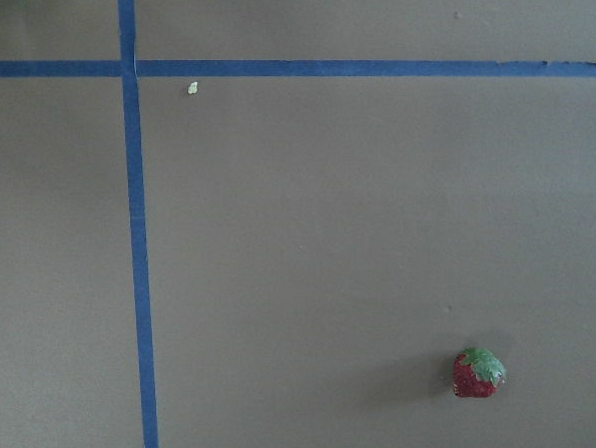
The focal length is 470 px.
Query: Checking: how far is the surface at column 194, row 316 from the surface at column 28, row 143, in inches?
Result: 5.9 in
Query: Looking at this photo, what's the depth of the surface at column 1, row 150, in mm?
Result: Depth: 289 mm.
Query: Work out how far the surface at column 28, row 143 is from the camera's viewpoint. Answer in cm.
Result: 29.0 cm or so.
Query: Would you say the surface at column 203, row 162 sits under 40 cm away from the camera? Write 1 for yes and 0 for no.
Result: 1
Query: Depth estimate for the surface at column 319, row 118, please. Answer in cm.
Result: 29.7 cm.
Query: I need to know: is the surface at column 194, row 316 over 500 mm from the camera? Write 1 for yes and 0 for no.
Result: 0
